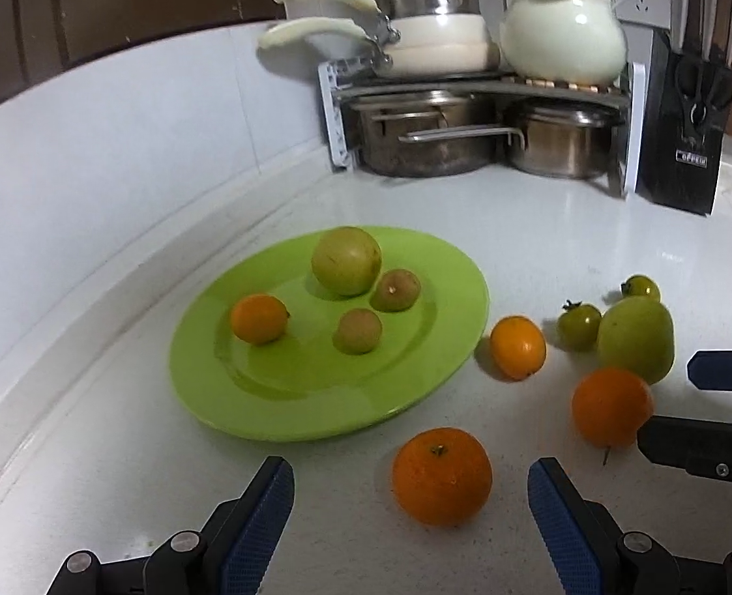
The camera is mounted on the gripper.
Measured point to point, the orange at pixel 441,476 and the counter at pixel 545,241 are 27 cm apart.
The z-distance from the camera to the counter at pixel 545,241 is 33 cm.
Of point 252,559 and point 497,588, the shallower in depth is point 252,559.
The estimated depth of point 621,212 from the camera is 37 cm.
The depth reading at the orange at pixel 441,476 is 14 cm.
